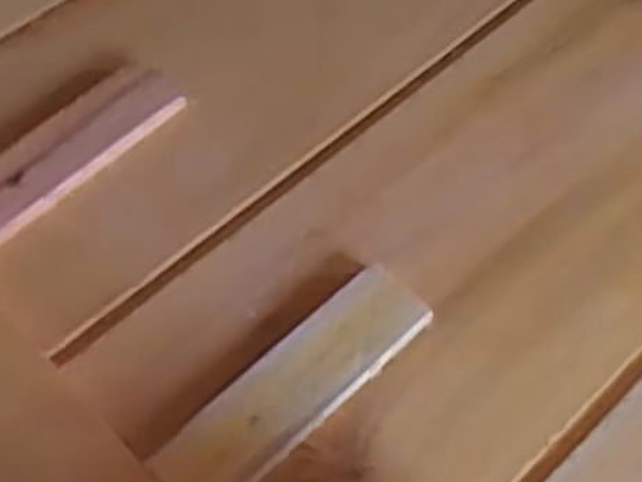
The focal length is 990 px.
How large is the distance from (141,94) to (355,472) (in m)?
0.260

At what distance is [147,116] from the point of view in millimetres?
588

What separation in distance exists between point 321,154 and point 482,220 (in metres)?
0.104

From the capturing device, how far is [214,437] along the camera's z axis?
1.589 feet

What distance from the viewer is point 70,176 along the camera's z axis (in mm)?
570

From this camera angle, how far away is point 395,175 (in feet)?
1.823

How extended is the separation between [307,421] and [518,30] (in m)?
0.293

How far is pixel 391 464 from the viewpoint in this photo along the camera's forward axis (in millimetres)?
480

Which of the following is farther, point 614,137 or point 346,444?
point 614,137

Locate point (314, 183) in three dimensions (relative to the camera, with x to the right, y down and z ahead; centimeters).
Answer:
(-0.3, -3.3, 56.6)

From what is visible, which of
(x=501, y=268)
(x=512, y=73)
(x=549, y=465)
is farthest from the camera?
(x=512, y=73)

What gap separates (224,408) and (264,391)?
21mm

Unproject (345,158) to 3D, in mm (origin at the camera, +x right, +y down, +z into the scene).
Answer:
(14, -47, 570)

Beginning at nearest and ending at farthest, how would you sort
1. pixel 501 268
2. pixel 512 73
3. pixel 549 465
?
pixel 549 465, pixel 501 268, pixel 512 73

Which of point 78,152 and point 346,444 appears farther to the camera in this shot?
point 78,152

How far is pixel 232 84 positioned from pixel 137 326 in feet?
0.524

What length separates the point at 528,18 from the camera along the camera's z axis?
2.060ft

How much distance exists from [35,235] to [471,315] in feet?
0.795

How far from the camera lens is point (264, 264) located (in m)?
0.544

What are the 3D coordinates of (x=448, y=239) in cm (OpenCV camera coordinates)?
(7.0, -0.1, 53.8)

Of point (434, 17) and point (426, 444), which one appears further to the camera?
point (434, 17)

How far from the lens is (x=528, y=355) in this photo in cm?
50.8

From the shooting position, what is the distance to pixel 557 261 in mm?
531
